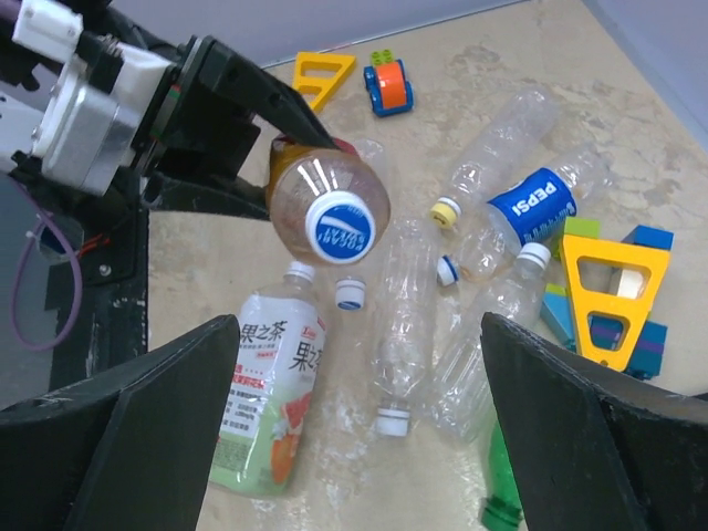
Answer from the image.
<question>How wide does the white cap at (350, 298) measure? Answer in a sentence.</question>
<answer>The white cap at (350, 298) has a width of 3.1 centimeters.</answer>
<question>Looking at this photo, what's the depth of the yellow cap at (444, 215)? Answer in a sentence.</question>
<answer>The estimated depth of the yellow cap at (444, 215) from the camera is 47.4 centimeters.</answer>
